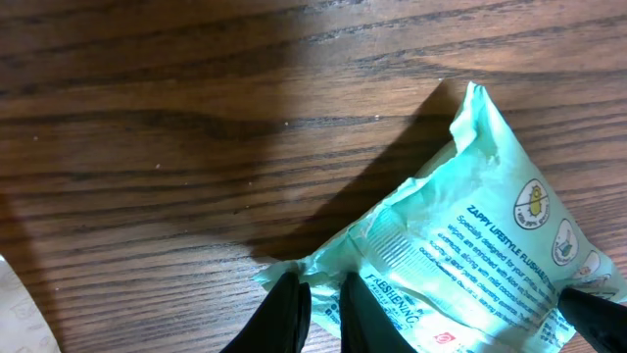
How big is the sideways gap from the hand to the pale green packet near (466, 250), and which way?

Right: 3.9 centimeters

